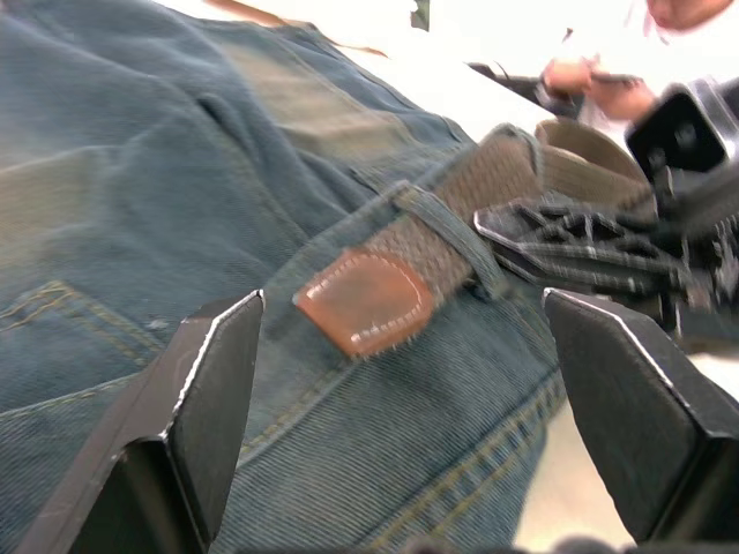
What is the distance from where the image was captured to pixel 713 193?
163 mm

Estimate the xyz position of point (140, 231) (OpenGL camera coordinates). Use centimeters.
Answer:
(-8.7, 1.6, -17.2)

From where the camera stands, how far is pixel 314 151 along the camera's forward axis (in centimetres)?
27.6

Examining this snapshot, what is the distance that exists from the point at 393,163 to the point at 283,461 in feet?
0.727

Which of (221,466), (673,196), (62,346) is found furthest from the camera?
(673,196)

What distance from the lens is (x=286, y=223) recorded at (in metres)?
0.207

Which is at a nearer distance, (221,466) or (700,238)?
(221,466)

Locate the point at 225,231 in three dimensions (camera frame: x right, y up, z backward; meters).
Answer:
(-0.059, 0.017, -0.188)

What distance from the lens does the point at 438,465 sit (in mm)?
134

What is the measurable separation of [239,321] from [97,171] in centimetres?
14.6

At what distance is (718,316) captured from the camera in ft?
0.512

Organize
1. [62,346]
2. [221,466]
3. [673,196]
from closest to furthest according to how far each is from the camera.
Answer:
[221,466] → [62,346] → [673,196]

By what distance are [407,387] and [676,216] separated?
0.118 metres

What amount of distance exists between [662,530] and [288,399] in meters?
0.099

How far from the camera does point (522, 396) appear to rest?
0.154 meters

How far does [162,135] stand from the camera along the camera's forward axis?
214 millimetres

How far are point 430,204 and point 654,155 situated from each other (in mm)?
116

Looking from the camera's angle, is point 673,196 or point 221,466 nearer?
point 221,466

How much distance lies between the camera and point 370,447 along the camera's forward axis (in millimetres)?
132

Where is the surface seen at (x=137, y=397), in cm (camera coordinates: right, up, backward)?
(-3.1, -1.7, -6.1)

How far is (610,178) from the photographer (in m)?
0.208

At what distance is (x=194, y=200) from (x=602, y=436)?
0.174 m

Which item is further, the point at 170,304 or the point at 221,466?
the point at 170,304
